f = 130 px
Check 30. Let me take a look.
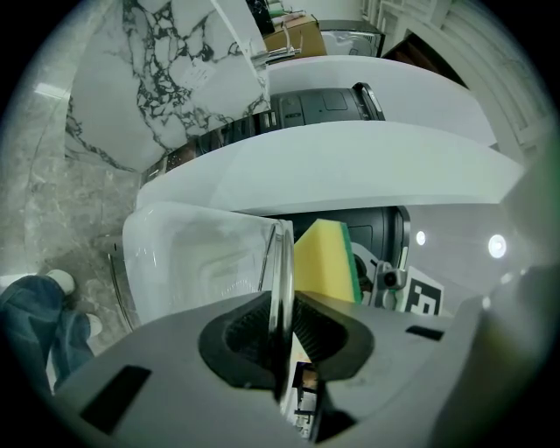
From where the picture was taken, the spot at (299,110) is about 587 millimeters away.
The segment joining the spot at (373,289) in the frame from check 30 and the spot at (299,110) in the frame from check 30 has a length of 835 millimeters.
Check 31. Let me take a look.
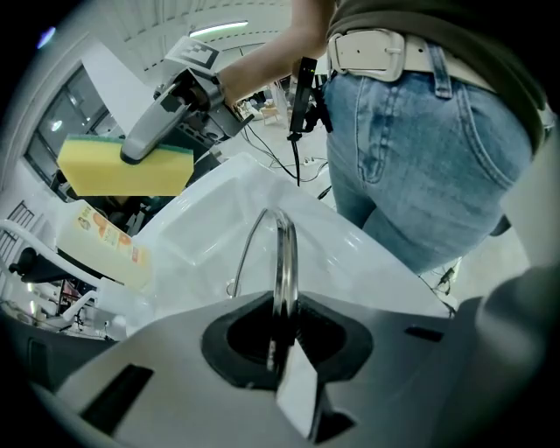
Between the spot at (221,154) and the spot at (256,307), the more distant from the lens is the spot at (221,154).
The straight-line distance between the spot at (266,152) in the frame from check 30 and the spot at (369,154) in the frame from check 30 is 259 millimeters.
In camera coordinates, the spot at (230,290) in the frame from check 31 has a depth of 329 millimeters.
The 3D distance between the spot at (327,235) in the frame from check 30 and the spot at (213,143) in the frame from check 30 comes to 846 millimeters.
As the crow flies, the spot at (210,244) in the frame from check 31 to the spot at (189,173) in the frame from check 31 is 301 millimeters.
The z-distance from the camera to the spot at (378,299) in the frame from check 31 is 140 millimeters.
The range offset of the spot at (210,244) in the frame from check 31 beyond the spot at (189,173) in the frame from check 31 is 250 millimeters.
